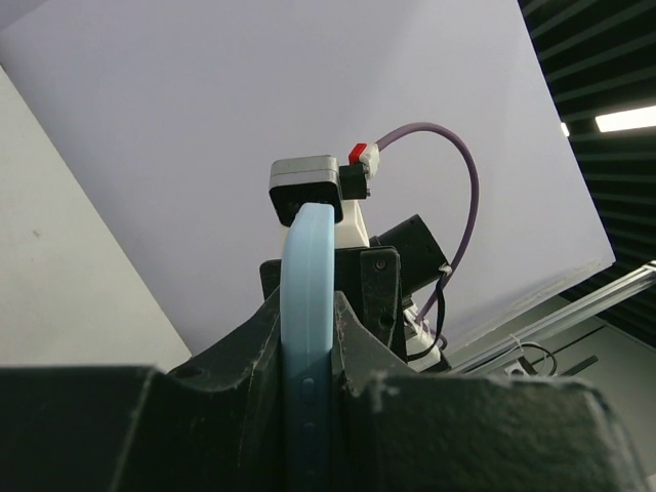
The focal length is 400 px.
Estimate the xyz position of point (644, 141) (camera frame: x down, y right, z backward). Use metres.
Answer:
(-0.622, 1.821, -2.278)

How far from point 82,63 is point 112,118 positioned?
4.42 inches

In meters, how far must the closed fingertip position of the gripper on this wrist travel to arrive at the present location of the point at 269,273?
0.099

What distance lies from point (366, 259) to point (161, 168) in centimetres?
68.4

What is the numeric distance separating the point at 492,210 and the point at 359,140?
1.065 ft

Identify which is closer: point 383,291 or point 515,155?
point 383,291

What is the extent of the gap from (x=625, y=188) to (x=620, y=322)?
1.245 metres

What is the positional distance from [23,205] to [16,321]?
0.657 ft

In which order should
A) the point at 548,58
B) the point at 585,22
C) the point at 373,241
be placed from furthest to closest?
the point at 548,58
the point at 585,22
the point at 373,241

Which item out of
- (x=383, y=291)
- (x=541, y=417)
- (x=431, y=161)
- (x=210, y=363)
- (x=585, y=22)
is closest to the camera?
(x=541, y=417)

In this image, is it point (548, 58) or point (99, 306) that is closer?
point (99, 306)

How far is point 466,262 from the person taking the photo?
0.886 m

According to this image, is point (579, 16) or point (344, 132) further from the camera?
point (579, 16)

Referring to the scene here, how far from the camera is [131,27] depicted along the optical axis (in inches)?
29.62

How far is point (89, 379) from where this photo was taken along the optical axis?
3.4cm

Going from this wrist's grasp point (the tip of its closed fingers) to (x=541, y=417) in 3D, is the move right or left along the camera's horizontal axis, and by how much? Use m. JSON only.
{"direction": "right", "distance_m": 0.022}

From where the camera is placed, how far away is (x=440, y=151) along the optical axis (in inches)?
32.89

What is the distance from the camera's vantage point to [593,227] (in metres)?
0.885

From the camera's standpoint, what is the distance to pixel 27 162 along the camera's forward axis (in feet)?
2.128

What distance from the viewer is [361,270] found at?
9.36 inches

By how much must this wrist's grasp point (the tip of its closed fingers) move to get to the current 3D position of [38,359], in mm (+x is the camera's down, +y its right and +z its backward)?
(115, -345, -335)

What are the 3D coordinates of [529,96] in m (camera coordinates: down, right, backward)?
(-0.318, 0.421, -0.826)

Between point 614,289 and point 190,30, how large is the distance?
3.196 ft

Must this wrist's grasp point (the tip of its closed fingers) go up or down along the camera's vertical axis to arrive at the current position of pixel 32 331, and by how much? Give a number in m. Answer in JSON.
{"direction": "down", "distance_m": 0.084}

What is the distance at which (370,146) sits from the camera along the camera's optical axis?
0.263 m

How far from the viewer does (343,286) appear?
0.244 metres

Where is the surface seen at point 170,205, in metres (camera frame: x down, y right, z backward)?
(-0.092, -0.314, -0.814)
